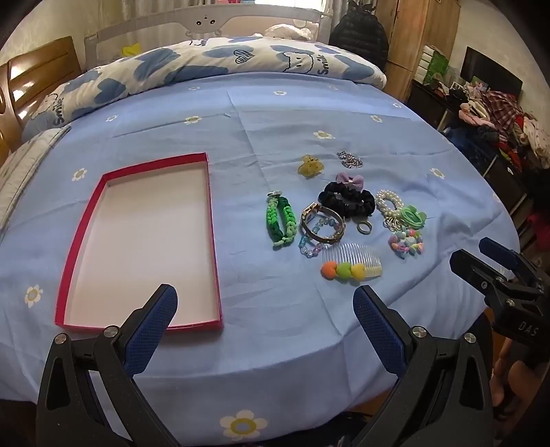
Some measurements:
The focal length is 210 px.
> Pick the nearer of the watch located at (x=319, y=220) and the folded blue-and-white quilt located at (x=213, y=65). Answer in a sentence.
The watch is nearer.
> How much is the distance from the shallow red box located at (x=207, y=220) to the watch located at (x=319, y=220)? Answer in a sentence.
They're about 15.6 cm apart.
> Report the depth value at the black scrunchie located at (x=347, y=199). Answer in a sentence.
That's 32.4 cm.
